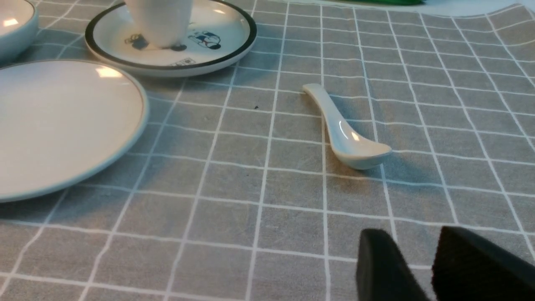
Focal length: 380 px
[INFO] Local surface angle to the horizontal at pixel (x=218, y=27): 12°
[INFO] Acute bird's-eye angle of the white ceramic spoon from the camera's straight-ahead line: 24°
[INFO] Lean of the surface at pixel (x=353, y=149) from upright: 71°
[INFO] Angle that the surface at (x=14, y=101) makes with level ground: 6°
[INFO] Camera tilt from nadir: 47°
